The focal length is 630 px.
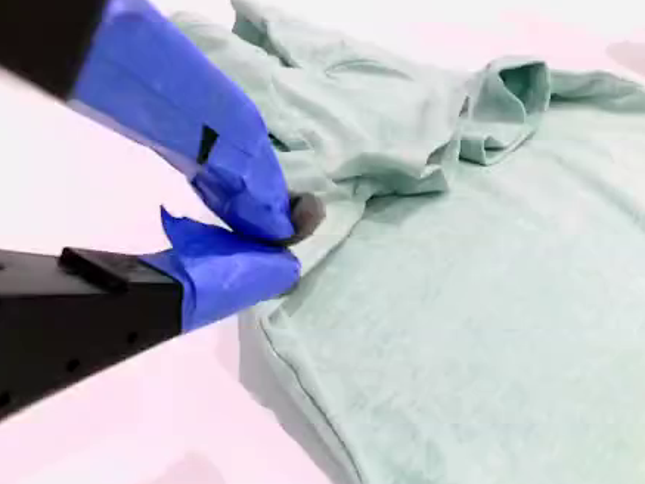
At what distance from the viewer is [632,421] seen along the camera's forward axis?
6.06 inches

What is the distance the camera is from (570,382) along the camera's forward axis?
0.535ft

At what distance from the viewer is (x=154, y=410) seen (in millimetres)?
163

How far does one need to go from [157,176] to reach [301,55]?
0.082 metres

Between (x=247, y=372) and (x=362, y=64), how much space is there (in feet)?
0.544

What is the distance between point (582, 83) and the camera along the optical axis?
0.926 ft

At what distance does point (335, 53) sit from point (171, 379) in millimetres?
173

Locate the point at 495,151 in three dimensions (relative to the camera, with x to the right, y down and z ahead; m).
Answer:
(0.068, -0.039, 0.248)

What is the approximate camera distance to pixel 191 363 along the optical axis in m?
0.177

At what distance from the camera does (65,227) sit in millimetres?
233

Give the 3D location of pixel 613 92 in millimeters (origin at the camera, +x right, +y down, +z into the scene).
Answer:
(130, -73, 283)

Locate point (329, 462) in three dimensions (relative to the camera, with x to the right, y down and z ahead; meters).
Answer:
(0.002, 0.058, 0.149)

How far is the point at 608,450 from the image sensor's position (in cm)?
14.8

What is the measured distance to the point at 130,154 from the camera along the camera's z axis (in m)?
0.280

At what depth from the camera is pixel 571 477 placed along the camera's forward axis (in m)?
0.142

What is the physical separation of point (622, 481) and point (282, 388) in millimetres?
86

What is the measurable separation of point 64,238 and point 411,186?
122 mm
